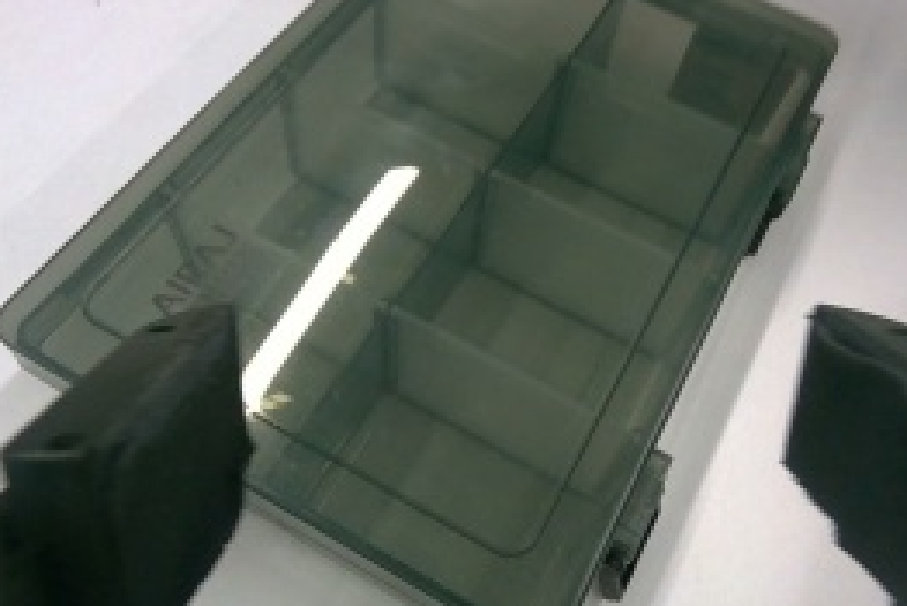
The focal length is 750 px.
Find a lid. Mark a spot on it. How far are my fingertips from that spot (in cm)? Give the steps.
Where the fingertips would meet: pixel (500, 348), depth ≈ 10.8 cm
Lid: pixel (465, 195), depth ≈ 18.9 cm
Ahead = object depth - fingertip depth = 18.9 - 10.8 = 8.1 cm
Right of the fingertips ≈ -0.5 cm
Down from the fingertips ≈ -4.2 cm
Distance = √(ahead² + right² + down²) = √(8.1² + (-0.5)² + (-4.2)²) = 9.1 cm
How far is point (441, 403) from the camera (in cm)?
19.4
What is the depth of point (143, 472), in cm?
7.2
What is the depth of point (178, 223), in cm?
17.7
